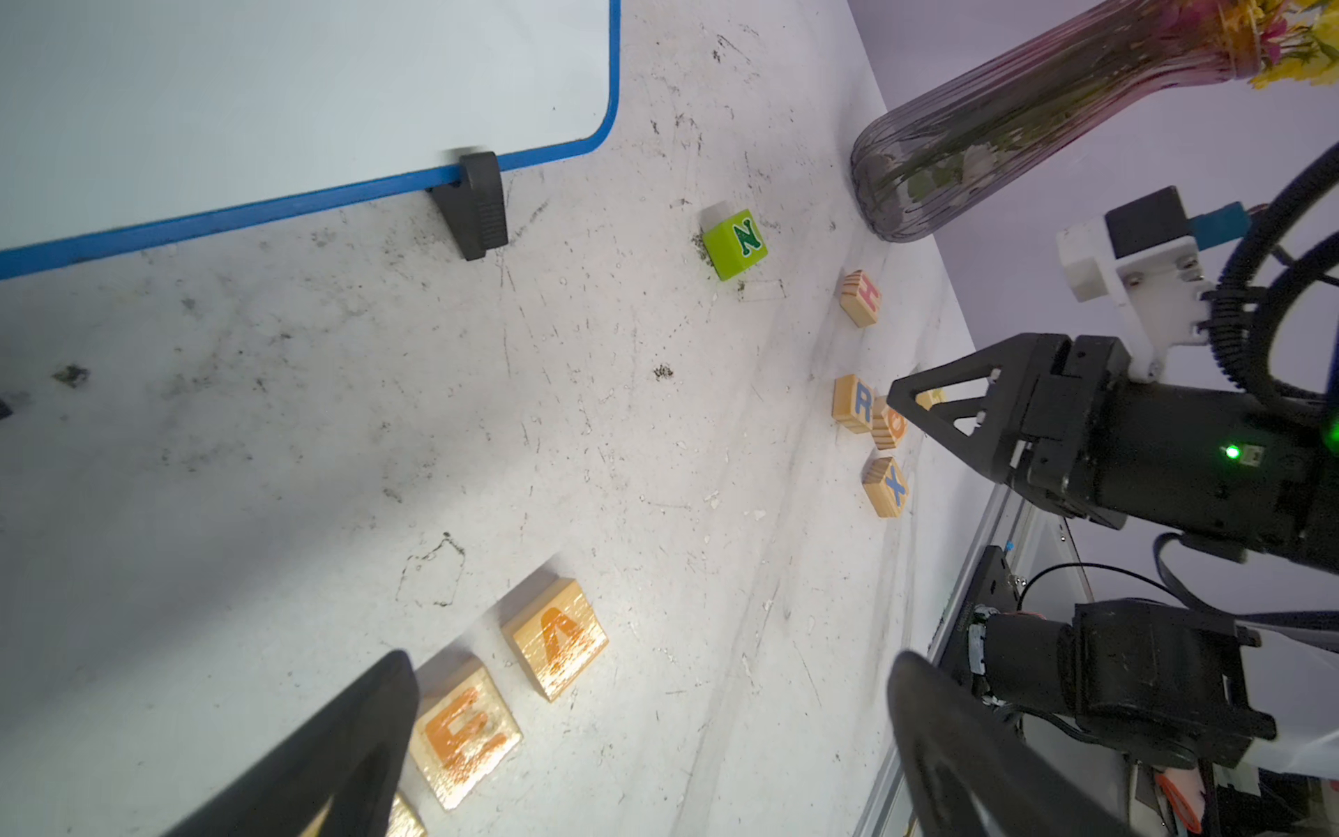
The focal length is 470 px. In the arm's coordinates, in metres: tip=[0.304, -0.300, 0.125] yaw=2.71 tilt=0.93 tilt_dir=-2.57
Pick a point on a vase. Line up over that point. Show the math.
Vase: pixel (969, 134)
Where the gripper would land: (495, 620)
Gap right in the picture ≈ 0.295 m
Gap up in the picture ≈ 0.306 m
Picture right, in the arm's axes = (cos(yaw), sin(yaw)) = (cos(2.71), sin(2.71)) = (-0.908, 0.418)
Picture up, in the arm's axes = (-sin(yaw), cos(yaw)) = (-0.418, -0.908)
Move = gap right × picture right + gap up × picture up = 0.295 × (-0.908, 0.418) + 0.306 × (-0.418, -0.908) = (-0.396, -0.155) m
Goal = tip + move = (0.304, -0.300) + (-0.396, -0.155) = (-0.092, -0.455) m
Distance to move = √((-0.396)² + (-0.155)²) = 0.425 m
Lined up to begin with (within 0.02 m)? 0.425 ≥ 0.02, so no
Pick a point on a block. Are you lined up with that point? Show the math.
Block: pixel (555, 635)
Where the gripper would land: (495, 620)
Gap right in the picture ≈ 0.020 m
Gap up in the picture ≈ -0.004 m
Picture right, in the arm's axes = (cos(yaw), sin(yaw)) = (cos(2.71), sin(2.71)) = (-0.908, 0.418)
Picture up, in the arm's axes = (-sin(yaw), cos(yaw)) = (-0.418, -0.908)
Move = gap right × picture right + gap up × picture up = 0.020 × (-0.908, 0.418) + (-0.004) × (-0.418, -0.908) = (-0.016, 0.012) m
Goal = tip + move = (0.304, -0.300) + (-0.016, 0.012) = (0.288, -0.288) m
Distance to move = √((-0.016)² + 0.012²) = 0.02000 m
Lined up (within 0.02 m)? 0.02000 ≥ 0.02, so no
